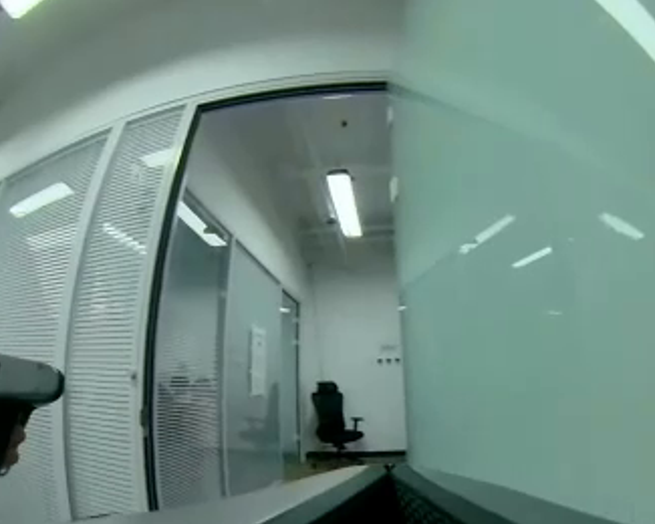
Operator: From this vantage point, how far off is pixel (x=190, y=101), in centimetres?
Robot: I'd estimate 137.9 centimetres.
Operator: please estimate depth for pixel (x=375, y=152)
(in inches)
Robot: Pixel (x=375, y=152) sits about 133.3 inches away.
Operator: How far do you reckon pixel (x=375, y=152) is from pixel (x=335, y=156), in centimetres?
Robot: ~45.2 centimetres
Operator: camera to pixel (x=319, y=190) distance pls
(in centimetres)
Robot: I'd say 396.4 centimetres.
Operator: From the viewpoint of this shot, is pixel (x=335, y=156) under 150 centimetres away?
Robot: no
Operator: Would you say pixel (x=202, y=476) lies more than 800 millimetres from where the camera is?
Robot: yes
